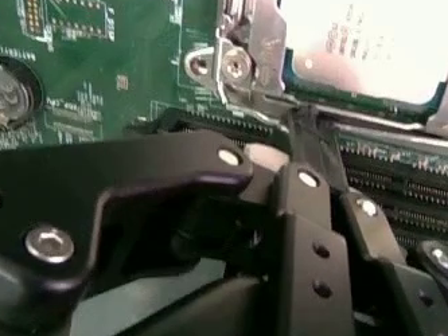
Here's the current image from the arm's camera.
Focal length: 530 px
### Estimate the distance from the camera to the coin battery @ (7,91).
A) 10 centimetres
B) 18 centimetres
B)

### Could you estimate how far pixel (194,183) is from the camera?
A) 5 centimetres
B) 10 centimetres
B)

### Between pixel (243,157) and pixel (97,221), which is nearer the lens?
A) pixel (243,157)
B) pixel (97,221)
B)

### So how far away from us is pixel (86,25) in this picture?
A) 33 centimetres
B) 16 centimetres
B)

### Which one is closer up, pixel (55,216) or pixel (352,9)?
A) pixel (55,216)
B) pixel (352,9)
A)

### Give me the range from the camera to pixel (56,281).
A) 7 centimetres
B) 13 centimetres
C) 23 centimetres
A)

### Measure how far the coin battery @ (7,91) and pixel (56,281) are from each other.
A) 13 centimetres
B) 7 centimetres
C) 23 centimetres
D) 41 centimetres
A)

